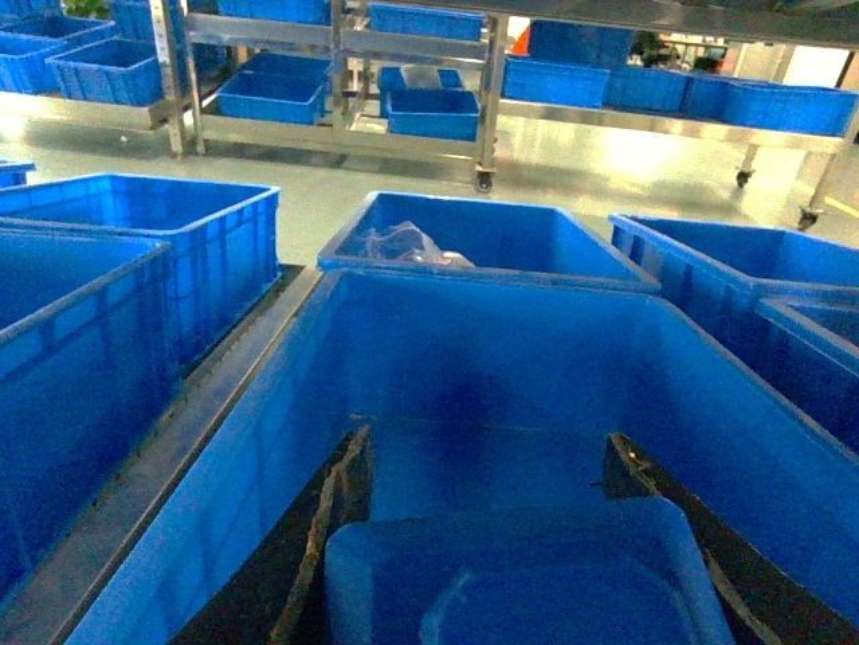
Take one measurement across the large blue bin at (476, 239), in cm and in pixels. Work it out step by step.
True size ≈ 34.5 cm
Endpoints: (339, 230), (614, 249)
Size in pixels = √((614 - 339)² + (249 - 230)²) = 276 px
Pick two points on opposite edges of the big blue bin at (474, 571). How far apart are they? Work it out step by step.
True size ≈ 4.6 cm
Endpoints: (326, 571), (706, 571)
Size in pixels = 706 - 326 = 380 px
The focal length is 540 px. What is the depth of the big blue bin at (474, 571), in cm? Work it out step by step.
Depth = focal length · true size / size in pixels = 540 · 4.6 / 380 = 6.5 cm
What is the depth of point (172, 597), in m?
0.179
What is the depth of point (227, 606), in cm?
6.1
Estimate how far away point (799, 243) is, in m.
0.953
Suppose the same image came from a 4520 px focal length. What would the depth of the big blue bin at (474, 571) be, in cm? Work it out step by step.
Depth = focal length · true size / size in pixels = 4520 · 4.6 / 380 = 54.7 cm
